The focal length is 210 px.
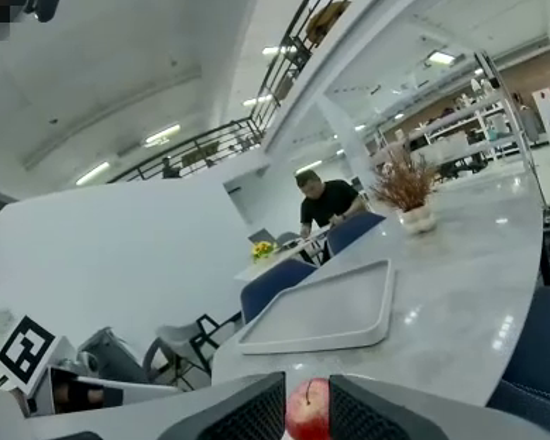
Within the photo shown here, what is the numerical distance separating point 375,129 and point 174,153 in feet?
13.909

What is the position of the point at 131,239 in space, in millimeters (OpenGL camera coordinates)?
(-1983, -181, -2741)

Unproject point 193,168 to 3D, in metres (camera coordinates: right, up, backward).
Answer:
(-1.858, 1.218, -4.949)

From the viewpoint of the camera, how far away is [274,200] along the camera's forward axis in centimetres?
568.4

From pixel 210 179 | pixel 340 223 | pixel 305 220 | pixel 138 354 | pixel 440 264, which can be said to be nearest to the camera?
pixel 440 264

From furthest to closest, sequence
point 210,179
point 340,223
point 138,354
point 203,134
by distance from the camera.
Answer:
point 203,134 > point 210,179 > point 138,354 > point 340,223

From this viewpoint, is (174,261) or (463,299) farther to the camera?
(174,261)

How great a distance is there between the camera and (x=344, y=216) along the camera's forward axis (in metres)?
1.713

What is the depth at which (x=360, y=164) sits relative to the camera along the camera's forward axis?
9.914 feet

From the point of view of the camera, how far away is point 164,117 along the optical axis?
6.002 m

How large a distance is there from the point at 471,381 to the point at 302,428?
0.189 metres

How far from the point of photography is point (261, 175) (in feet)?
18.589

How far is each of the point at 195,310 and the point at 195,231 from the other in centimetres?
114.0

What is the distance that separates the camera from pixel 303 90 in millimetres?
3282

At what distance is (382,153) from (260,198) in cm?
336.3

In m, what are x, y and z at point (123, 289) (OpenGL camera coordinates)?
(-2.082, -0.832, -2.519)

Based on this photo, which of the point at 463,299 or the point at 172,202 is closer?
the point at 463,299

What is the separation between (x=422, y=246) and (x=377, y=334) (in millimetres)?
353

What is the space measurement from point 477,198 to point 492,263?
1.528ft

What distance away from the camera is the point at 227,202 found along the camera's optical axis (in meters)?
3.405

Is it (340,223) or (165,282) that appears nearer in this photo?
(340,223)

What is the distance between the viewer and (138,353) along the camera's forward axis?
2.322 m

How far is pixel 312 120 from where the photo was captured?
13.880ft
